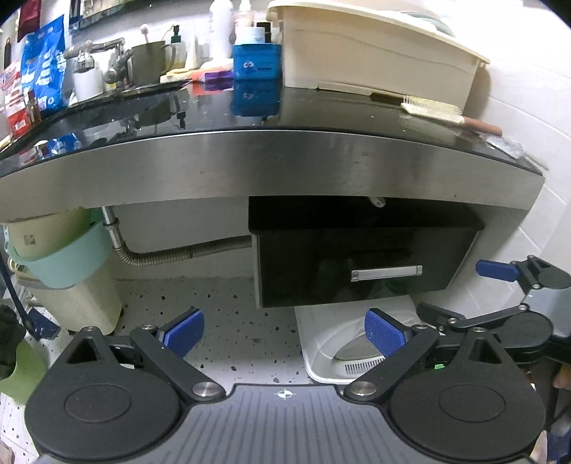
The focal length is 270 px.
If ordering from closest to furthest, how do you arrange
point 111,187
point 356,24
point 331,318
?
point 111,187
point 356,24
point 331,318

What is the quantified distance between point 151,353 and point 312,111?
28.6 cm

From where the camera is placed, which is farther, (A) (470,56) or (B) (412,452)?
(A) (470,56)

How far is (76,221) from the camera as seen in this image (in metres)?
0.494

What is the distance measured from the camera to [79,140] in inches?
8.96

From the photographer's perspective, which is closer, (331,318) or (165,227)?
(331,318)

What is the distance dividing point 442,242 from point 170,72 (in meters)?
0.726

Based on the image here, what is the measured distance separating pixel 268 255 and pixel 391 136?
264mm

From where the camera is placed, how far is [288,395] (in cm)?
5.9

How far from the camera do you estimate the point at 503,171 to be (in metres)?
0.268

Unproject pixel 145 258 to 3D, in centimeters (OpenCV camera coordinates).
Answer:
(-38.2, 3.7, 65.1)

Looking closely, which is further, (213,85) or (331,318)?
(331,318)

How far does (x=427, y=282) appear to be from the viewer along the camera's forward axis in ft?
1.754

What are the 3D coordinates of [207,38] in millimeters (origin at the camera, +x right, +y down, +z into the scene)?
(-199, -527, 503)

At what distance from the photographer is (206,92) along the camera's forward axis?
362mm

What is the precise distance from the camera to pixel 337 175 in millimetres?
262

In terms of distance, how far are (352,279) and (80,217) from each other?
0.626 m

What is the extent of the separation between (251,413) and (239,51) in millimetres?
559

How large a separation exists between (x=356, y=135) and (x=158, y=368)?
0.794ft

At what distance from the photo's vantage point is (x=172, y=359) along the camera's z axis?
72mm

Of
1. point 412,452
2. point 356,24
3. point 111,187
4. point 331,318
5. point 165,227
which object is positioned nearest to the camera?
point 412,452

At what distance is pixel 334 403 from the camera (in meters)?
0.055

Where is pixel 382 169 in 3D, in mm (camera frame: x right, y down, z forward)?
(101, -80, 260)
